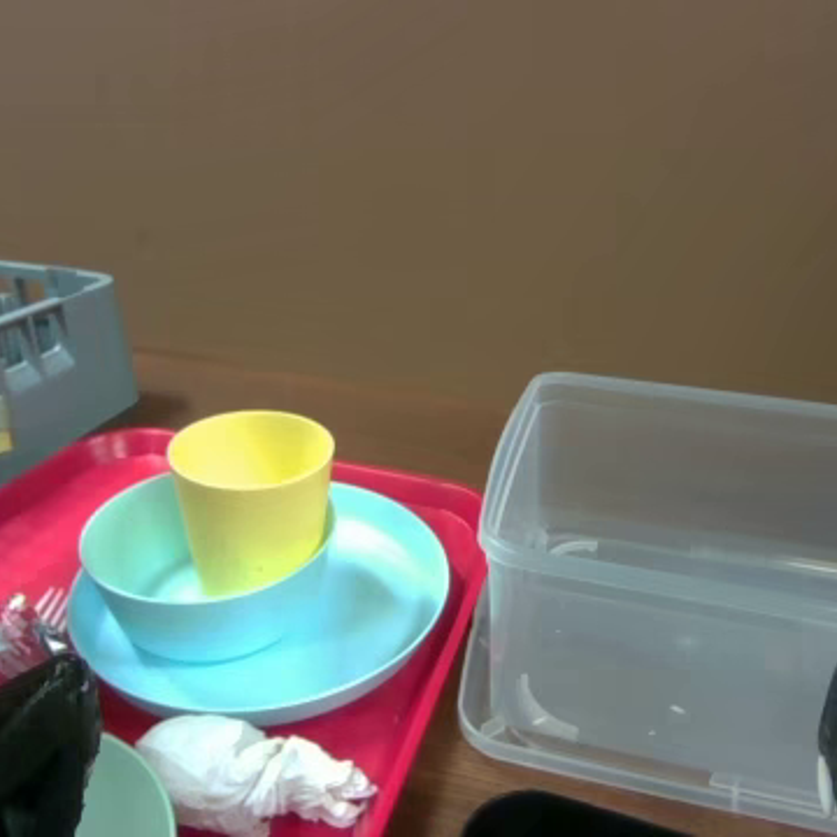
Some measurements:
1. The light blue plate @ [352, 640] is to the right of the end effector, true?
no
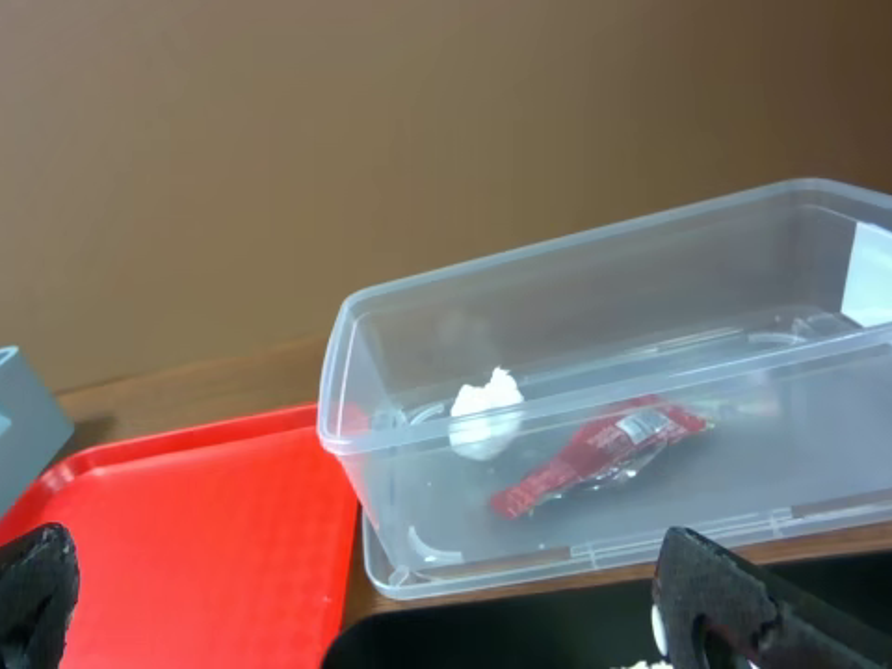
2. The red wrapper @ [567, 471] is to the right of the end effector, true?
yes
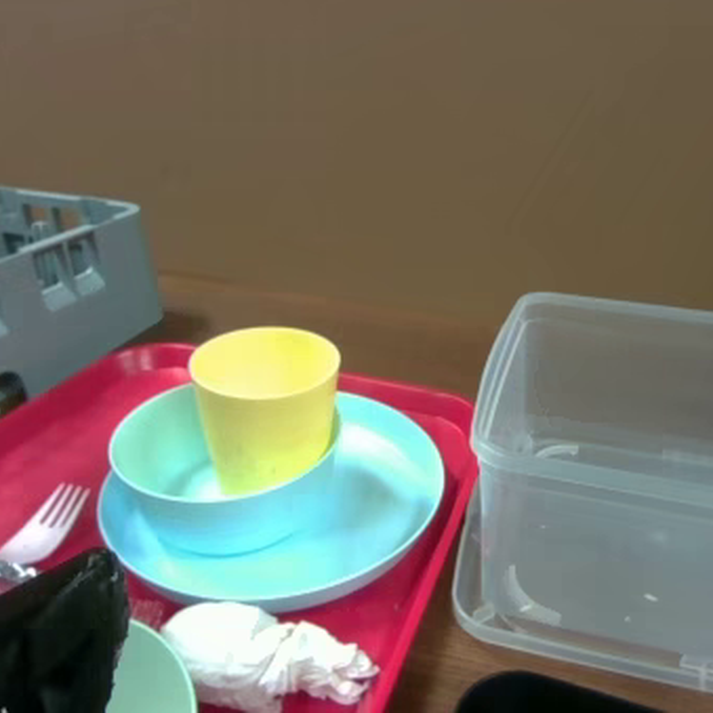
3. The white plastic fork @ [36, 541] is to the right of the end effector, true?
no
